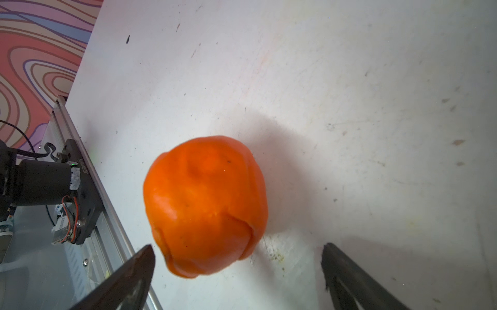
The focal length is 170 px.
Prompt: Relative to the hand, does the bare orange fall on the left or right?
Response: left

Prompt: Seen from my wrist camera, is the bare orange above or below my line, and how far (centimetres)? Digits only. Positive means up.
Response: 3.4

